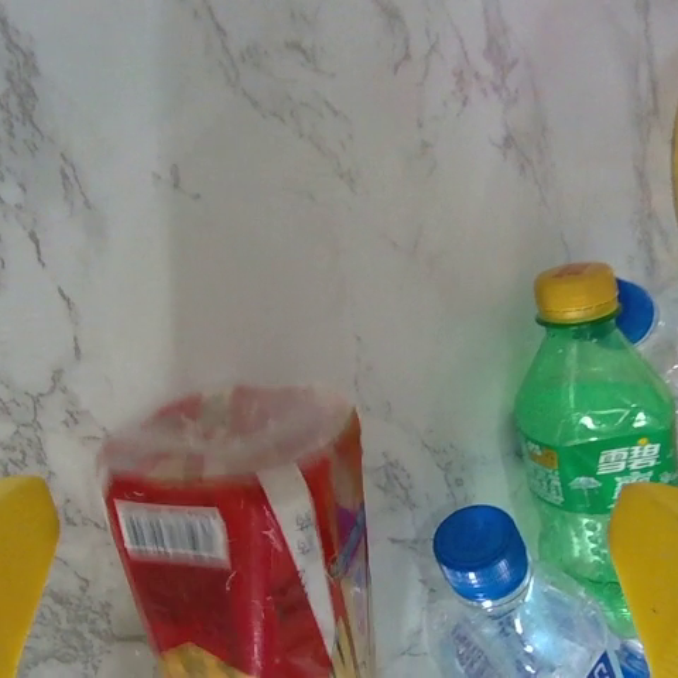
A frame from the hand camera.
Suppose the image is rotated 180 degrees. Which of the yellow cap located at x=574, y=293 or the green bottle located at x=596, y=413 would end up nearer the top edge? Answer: the green bottle
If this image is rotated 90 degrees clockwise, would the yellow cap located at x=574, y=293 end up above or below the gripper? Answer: below
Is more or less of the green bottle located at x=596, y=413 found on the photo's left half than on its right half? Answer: less
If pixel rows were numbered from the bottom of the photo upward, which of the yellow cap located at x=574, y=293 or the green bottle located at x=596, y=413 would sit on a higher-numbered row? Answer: the yellow cap
